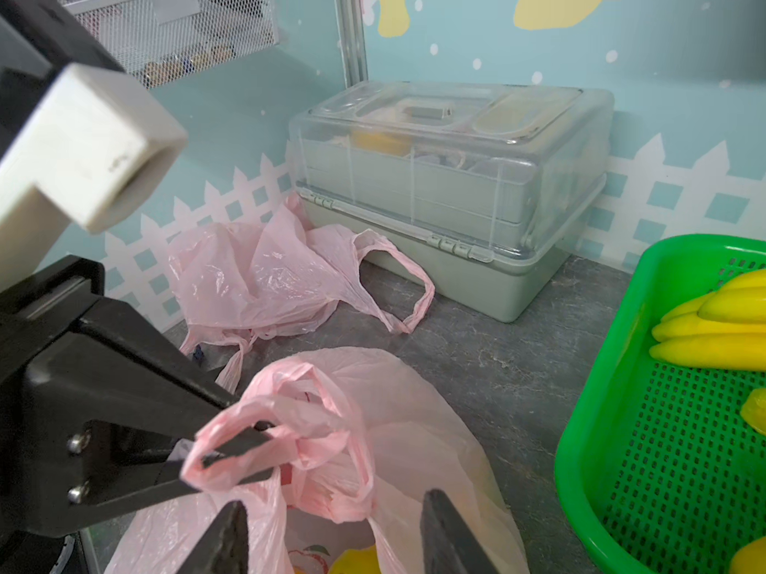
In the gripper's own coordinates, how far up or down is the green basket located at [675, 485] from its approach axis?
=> Move the gripper 18.4 cm down.
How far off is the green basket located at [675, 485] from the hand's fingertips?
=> The gap is 39.9 cm.
